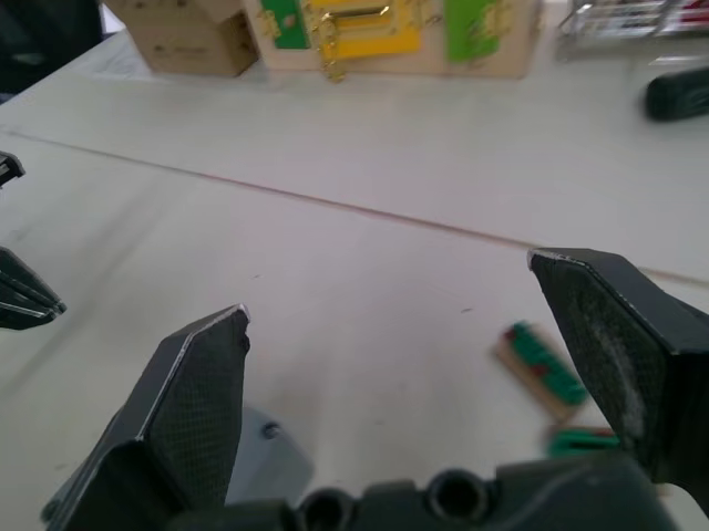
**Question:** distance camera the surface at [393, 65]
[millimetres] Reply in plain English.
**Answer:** The surface at [393, 65] is at a depth of 406 millimetres.

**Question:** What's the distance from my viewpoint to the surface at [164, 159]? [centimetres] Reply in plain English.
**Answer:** From where the picture was taken, the surface at [164, 159] is about 36.1 centimetres away.

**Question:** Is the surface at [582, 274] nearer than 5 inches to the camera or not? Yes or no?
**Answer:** Yes

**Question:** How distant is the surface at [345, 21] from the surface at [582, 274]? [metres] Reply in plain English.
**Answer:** As the crow flies, the surface at [582, 274] to the surface at [345, 21] is 0.384 metres.

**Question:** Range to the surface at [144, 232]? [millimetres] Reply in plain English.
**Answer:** Along the camera's viewing axis, the surface at [144, 232] is 301 millimetres out.

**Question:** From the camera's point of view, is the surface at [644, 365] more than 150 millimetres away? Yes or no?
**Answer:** No

